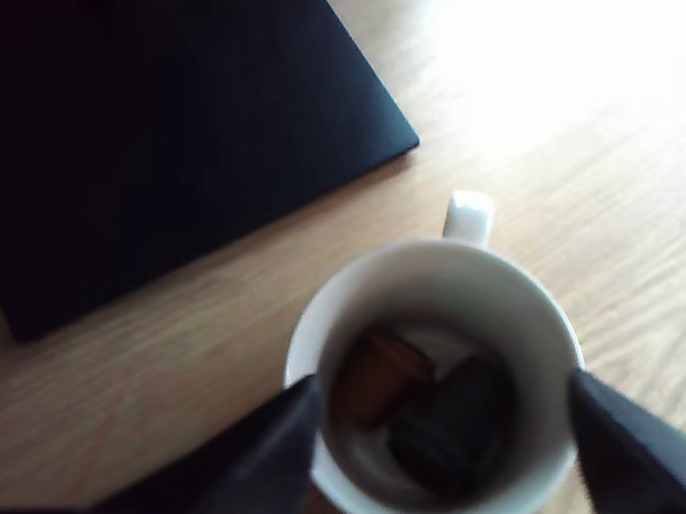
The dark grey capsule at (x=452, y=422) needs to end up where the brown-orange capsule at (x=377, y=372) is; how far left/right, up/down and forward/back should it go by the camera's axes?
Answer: left: 2.6 centimetres, up: 1.4 centimetres, forward: 1.1 centimetres
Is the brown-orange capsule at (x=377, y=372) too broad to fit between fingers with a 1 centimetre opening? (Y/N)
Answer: Y
